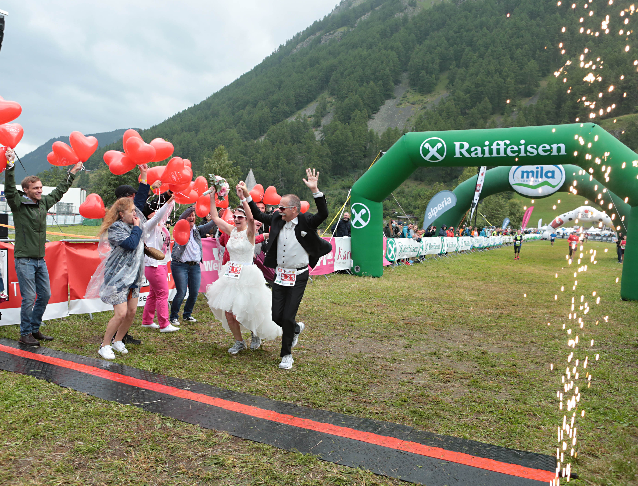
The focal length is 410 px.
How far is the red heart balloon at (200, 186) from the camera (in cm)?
710.2
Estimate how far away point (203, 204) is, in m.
6.879
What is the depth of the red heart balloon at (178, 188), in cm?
568.4
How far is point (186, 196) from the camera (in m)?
6.461
